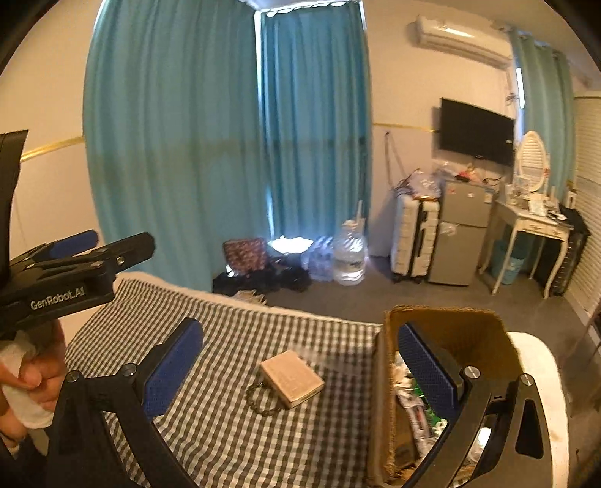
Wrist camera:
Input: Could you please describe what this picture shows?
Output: Black grippers with blue pads are held over a checkered cloth with a small box and a dark ring-shaped item on it, beside an open brown container of assorted items, in a room with blue curtains, a suitcase, a small fridge and a wall-mounted TV.
Input: distance from camera to the brown cardboard box at (x=450, y=328)?
Output: 0.35 metres
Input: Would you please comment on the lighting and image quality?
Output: The room is moderately lit and the image is reasonably clear, though a little soft, with dark corners.
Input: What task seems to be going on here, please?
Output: Possibly sorting or packing items with grippers
